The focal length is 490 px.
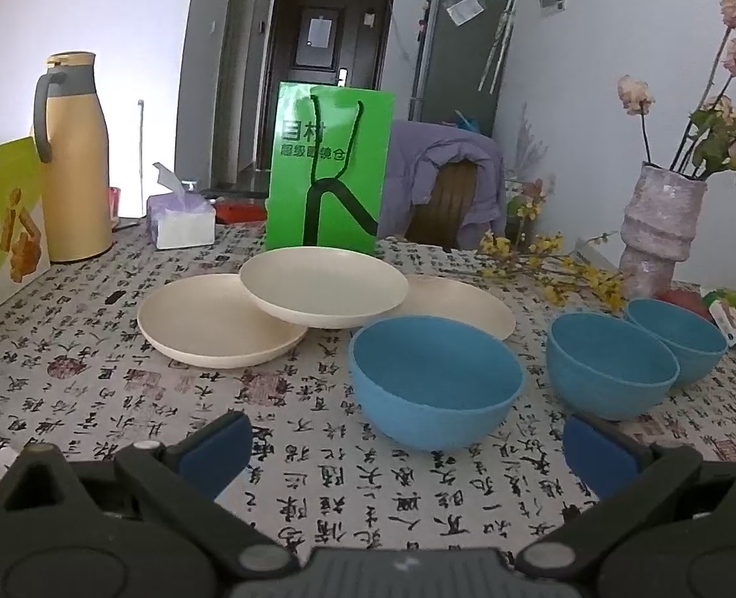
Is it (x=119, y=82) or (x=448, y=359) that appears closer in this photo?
(x=448, y=359)

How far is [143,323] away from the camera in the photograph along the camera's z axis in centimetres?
49.1

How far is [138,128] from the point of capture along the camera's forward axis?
8.893 feet

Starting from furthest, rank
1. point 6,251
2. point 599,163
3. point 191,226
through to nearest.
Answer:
point 599,163
point 191,226
point 6,251

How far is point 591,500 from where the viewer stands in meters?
0.360

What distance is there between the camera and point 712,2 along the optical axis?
3.095 ft

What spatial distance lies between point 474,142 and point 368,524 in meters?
1.260

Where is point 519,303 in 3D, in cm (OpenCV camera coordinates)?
(23.0, 0.7, 71.9)

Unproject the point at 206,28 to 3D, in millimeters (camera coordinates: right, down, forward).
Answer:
(-1125, -1813, 2818)

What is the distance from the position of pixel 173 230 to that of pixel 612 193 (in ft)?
4.894

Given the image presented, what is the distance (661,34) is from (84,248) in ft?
5.627

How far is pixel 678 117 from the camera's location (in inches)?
46.60

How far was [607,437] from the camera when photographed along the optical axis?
0.347 feet

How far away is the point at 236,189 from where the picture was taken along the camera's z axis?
157.12 inches

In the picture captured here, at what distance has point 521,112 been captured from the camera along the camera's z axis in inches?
102.22

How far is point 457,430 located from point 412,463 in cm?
6.1

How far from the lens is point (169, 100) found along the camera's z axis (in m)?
2.645

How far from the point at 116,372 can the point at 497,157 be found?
48.77 inches

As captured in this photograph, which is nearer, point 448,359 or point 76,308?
point 448,359

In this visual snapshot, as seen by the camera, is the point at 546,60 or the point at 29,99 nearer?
the point at 546,60

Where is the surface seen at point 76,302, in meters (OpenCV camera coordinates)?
(-0.384, 0.005, 0.559)

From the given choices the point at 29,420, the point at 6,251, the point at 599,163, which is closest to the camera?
the point at 29,420

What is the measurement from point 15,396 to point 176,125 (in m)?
2.751
